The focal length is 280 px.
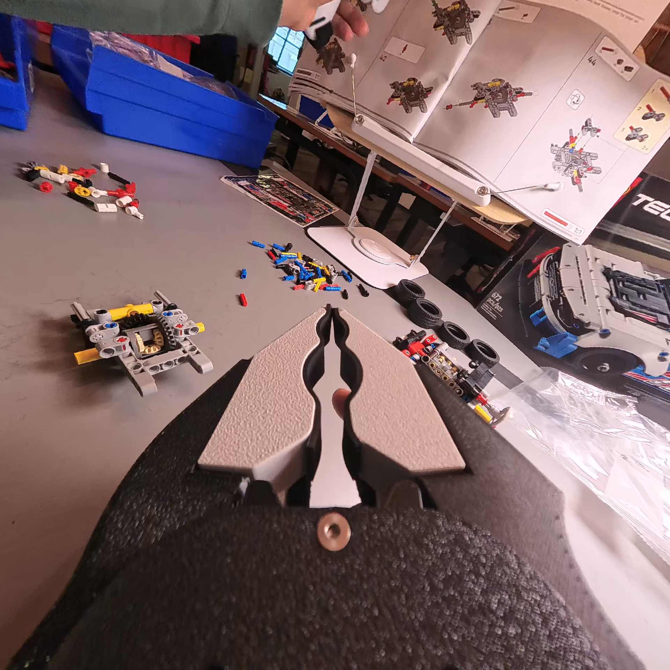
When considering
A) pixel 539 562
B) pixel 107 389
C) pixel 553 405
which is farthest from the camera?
pixel 553 405

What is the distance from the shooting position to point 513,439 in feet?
0.94

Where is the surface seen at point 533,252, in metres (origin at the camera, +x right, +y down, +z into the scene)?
(0.311, -0.130, 0.442)

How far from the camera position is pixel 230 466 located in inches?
2.51

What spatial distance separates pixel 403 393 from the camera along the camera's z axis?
8.3 centimetres

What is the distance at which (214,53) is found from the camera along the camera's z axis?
2.69 m

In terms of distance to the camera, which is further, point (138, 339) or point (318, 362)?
point (138, 339)

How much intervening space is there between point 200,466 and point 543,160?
468mm

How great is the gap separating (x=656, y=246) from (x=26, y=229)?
0.65 metres

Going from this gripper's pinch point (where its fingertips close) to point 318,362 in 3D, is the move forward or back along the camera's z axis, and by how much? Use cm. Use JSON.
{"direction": "back", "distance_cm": 4.9}

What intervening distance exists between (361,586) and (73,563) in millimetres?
142

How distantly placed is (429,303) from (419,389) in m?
0.33

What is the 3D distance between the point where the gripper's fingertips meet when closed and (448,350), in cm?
26.5

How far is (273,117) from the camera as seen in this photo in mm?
544

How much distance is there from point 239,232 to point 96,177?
6.49 inches

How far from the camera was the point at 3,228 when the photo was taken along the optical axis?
0.720ft

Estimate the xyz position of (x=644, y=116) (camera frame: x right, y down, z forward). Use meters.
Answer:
(0.355, -0.252, 0.323)

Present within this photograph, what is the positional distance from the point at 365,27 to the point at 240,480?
1.678 feet

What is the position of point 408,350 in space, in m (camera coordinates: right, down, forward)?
(0.073, 0.016, 0.280)

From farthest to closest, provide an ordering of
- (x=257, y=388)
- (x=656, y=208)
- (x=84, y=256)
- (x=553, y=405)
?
(x=656, y=208)
(x=553, y=405)
(x=84, y=256)
(x=257, y=388)

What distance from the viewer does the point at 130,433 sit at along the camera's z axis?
0.510ft

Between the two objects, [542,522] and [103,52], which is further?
[103,52]

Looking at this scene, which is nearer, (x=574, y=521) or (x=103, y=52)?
(x=574, y=521)

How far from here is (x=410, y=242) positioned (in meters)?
2.08

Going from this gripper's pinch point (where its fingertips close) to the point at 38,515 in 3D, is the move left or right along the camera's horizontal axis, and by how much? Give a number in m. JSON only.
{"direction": "left", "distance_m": 0.127}

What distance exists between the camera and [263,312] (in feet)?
0.90

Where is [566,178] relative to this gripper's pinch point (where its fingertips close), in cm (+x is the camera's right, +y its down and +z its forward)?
(28.4, -17.7, 19.2)
